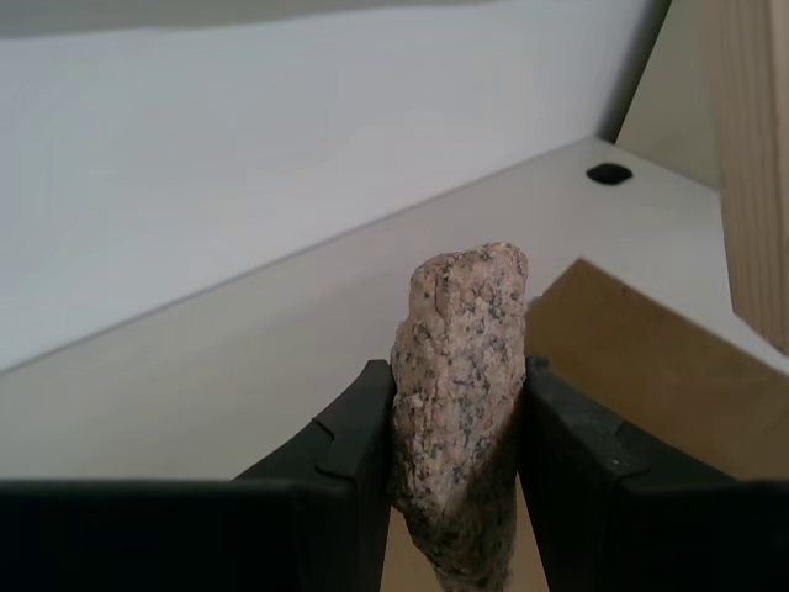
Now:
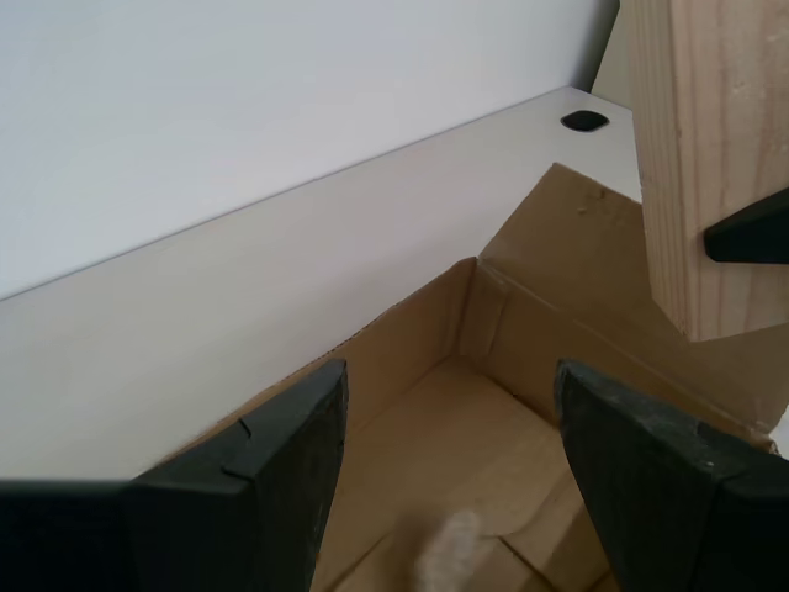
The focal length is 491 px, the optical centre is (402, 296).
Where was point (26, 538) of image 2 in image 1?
on the gripper
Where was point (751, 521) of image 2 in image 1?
on the gripper
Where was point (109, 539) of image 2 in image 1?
on the gripper
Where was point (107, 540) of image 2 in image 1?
on the gripper
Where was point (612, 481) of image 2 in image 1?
on the gripper
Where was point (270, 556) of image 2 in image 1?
on the gripper
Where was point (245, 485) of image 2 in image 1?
on the gripper
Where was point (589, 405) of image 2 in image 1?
on the gripper
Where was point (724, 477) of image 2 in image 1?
on the gripper
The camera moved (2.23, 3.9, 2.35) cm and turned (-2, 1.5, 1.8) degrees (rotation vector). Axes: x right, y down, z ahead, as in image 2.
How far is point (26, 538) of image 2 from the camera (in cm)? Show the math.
Same point in image 1: it moves with the camera, so can't triangulate
Depth by eye: about 3.7 cm
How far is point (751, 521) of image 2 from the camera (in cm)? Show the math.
Same point in image 1: it moves with the camera, so can't triangulate
Depth by eye: about 5.3 cm
